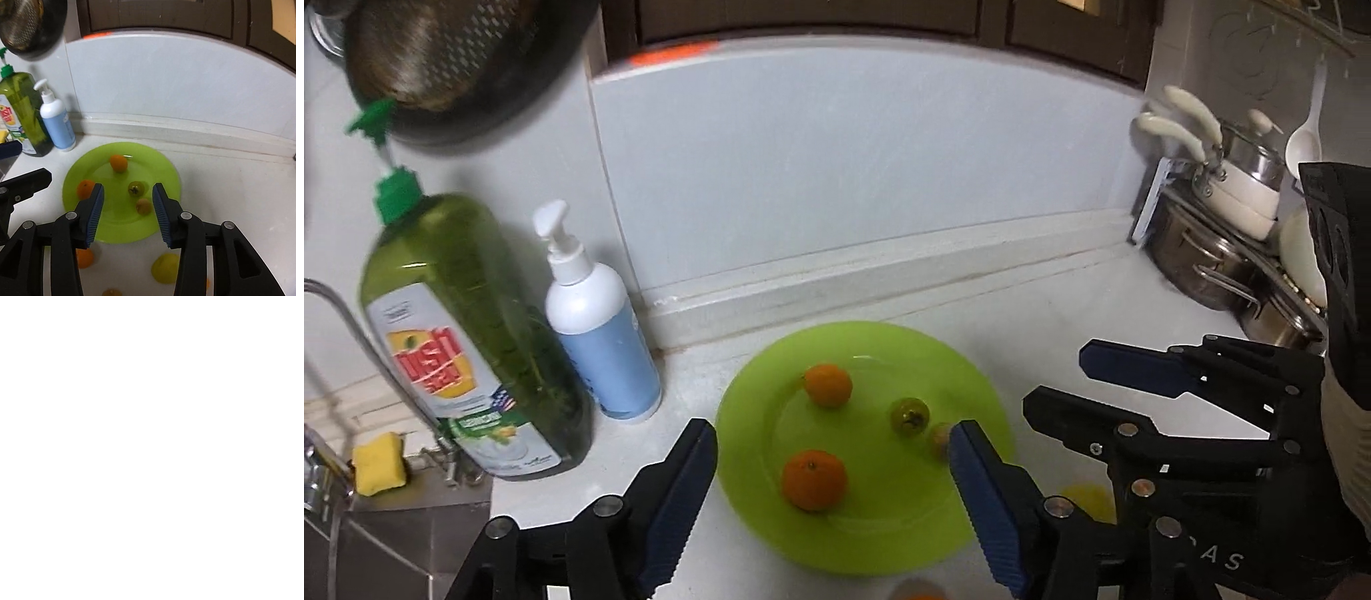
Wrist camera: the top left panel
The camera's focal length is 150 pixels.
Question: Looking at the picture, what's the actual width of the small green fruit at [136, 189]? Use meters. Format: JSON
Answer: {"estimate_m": 0.029}

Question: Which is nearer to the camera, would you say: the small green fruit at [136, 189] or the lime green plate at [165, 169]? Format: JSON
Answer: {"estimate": "small green fruit"}

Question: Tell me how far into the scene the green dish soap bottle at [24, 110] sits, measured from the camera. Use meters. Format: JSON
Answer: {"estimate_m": 0.266}

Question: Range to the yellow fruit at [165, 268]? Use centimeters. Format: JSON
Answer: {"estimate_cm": 14.0}

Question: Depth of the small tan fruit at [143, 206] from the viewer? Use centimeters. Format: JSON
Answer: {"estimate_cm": 22.6}

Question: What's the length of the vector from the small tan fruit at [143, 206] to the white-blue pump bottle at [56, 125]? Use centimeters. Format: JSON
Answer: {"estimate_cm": 24.2}

